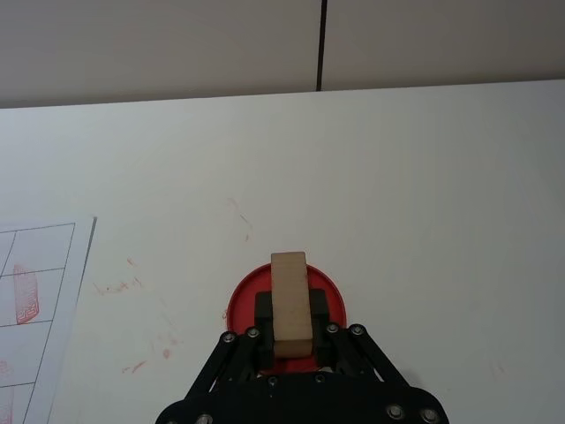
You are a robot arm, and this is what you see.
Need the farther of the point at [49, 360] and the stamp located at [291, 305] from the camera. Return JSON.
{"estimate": "point at [49, 360]"}
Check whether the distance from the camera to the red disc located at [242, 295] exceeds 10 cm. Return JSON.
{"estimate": true}
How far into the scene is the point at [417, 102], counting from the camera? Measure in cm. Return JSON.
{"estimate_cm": 29.7}
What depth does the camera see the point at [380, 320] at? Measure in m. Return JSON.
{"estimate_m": 0.202}
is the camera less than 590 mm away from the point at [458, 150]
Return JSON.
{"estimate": true}
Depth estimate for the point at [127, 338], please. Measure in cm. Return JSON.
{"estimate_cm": 20.1}
